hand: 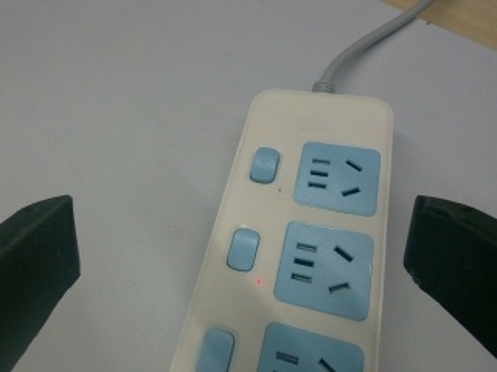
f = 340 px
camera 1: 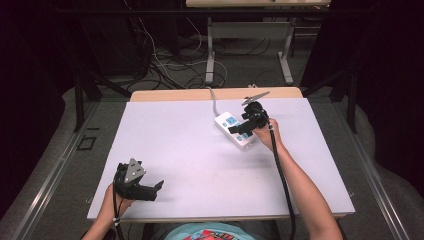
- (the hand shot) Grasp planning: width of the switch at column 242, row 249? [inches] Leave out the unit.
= 0.4
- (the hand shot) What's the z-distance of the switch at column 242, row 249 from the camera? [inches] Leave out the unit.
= 5.5
